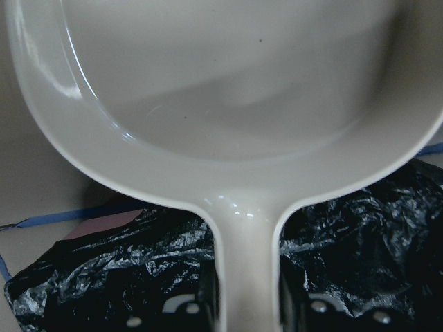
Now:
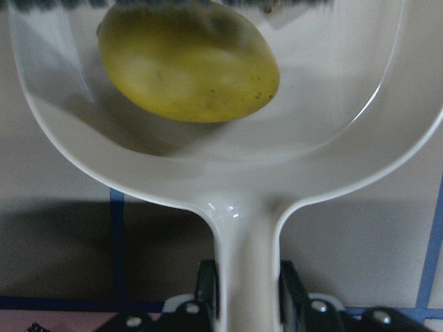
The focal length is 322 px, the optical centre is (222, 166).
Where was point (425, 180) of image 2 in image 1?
out of view
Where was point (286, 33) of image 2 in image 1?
out of view
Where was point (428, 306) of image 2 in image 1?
out of view
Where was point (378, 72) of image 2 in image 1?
out of view
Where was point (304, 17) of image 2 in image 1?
out of view
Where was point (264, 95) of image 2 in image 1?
out of view
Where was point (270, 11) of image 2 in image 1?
out of view
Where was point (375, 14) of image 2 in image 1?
out of view
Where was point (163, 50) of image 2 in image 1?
out of view
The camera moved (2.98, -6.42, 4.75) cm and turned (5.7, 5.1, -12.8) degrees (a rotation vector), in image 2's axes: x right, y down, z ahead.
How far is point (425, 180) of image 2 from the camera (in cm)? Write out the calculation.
Match in image 1: out of view, so can't triangulate
Depth by eye ≈ 23.2 cm
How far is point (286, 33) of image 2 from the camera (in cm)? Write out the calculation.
Match in image 1: out of view, so can't triangulate
Depth by eye ≈ 20.7 cm
